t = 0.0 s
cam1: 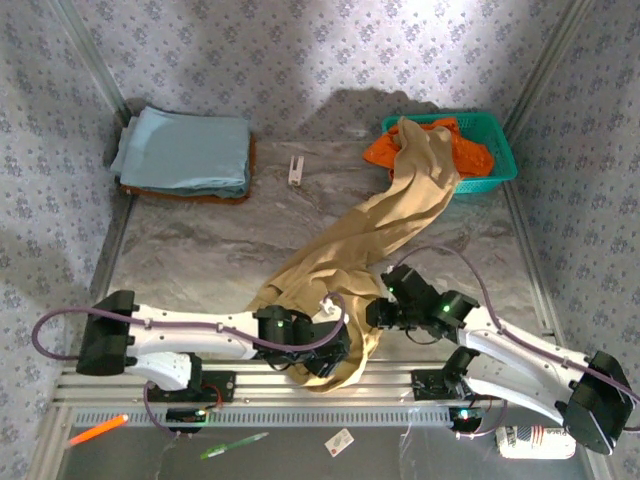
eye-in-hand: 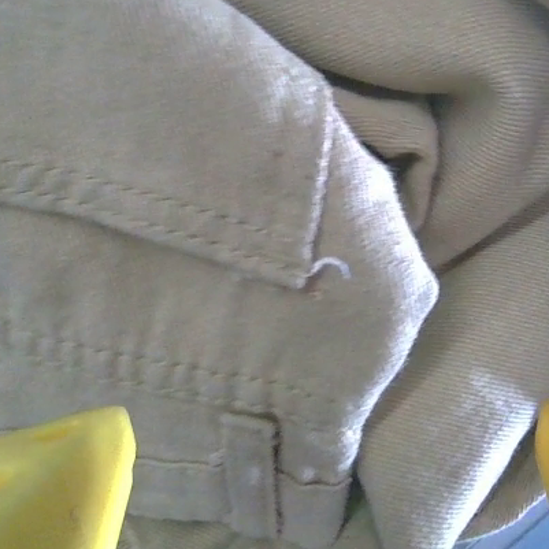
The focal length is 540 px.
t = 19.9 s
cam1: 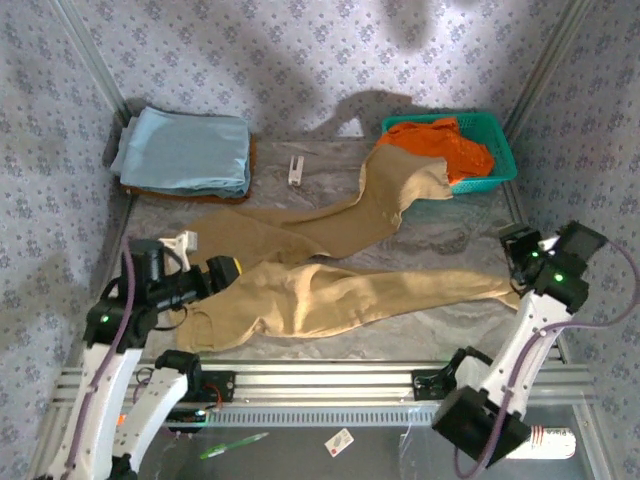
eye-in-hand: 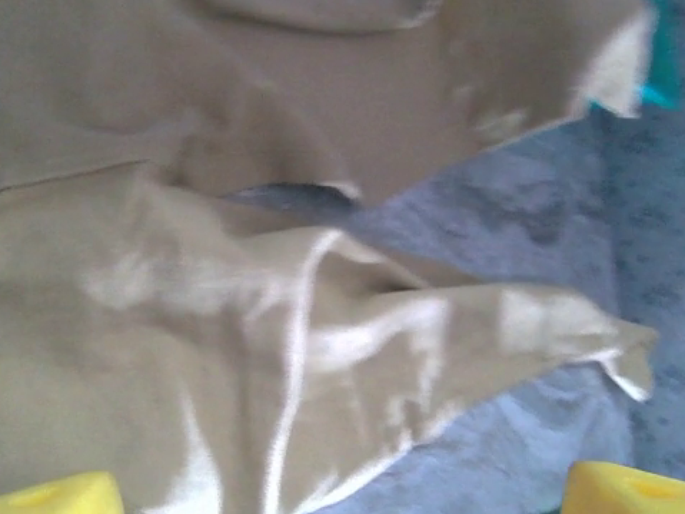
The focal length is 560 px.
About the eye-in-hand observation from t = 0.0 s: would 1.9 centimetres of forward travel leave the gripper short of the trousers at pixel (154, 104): Yes
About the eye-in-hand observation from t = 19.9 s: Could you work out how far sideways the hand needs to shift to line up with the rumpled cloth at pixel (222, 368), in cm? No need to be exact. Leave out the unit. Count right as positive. -6
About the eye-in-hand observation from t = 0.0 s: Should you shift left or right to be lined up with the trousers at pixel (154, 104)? left
